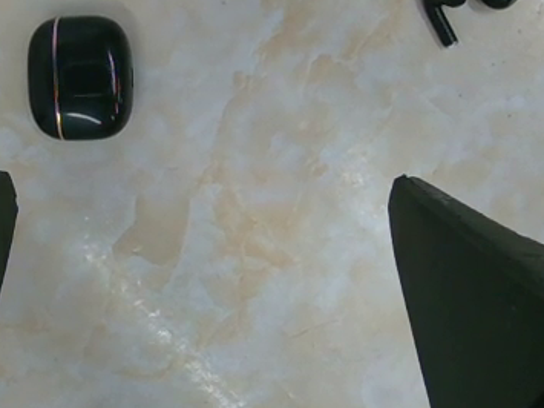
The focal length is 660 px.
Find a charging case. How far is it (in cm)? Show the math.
Location: (80, 77)
Endpoints: (81, 16), (81, 140)
Apparent size = 140 − 16 = 124 px
Actual size ≈ 5.3 cm
Distance = focal length × actual size ÷ apparent size = 660 × 5.3 ÷ 124 = 28.2 cm
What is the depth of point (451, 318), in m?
0.111
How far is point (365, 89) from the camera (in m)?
0.289
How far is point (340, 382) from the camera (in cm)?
29.9
